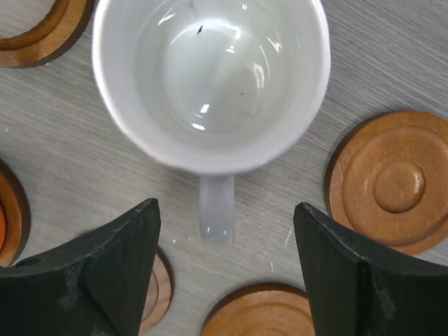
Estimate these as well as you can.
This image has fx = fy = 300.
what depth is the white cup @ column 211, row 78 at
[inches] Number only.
7.8

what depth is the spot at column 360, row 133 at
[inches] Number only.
8.1

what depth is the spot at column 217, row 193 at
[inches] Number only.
5.1

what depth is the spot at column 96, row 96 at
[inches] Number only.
8.1

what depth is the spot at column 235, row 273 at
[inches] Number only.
9.1

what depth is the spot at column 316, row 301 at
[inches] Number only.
4.4

